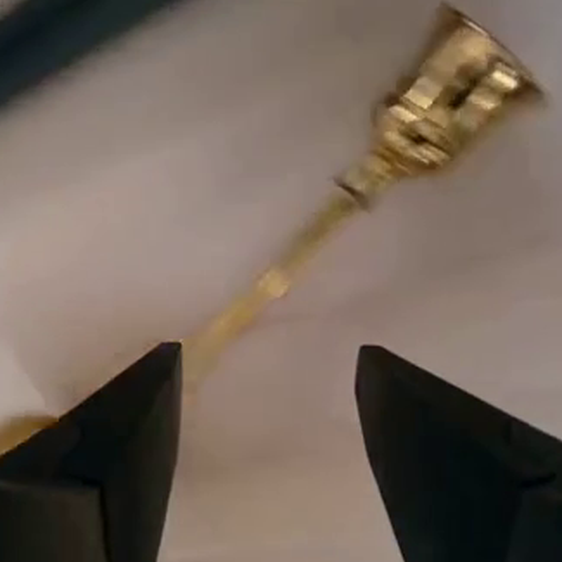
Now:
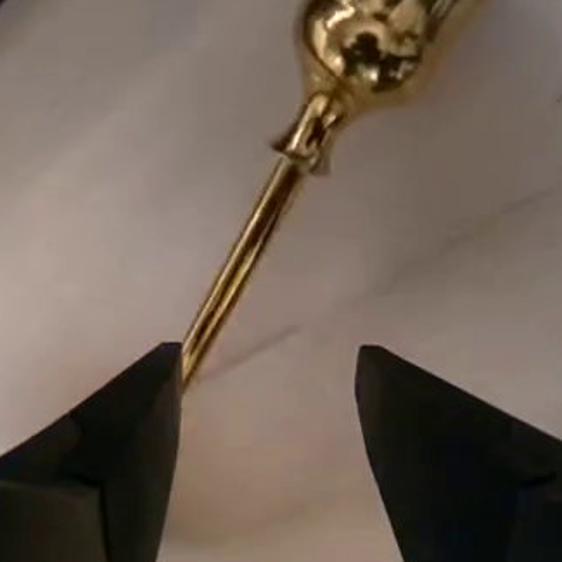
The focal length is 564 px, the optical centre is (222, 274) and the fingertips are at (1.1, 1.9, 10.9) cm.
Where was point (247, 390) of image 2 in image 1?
[257, 355]
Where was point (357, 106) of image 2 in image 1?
[405, 172]
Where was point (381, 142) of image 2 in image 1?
[418, 197]
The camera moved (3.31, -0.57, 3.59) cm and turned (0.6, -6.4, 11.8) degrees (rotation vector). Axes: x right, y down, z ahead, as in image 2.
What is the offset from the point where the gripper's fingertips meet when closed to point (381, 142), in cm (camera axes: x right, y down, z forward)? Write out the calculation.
In image 1: (418, 197)
Lens distortion: small
Corrected for the turn = (418, 197) rotated by (-0.6, 6.4, -11.8) degrees = (470, 153)
Shift in x = 470 - 381 = 89 px
Pixels from centre = 470 - 222 = 248 px
Depth = (focal length × move right - pixels from centre × move ahead) / shift = (564 × 3.31 - 248 × 3.59) / 89 = (1866.84 - 890.32) / 89 = 976.52 / 89 = 11.0 cm
Right of the camera = (x - centre x) × depth / focal length = (381 - 222) × 11.0 / 564 = 3.1 cm
Down from the camera = (y - centre y) × depth / focal length = (142 - 274) × 11.0 / 564 = -2.6 cm
Offset = (right, down, depth) - fingertips = (3.1, -2.6, 11.0) - (1.1, 1.9, 10.9) = (2.0, -4.5, 0.1) cm
Between the fingers? no
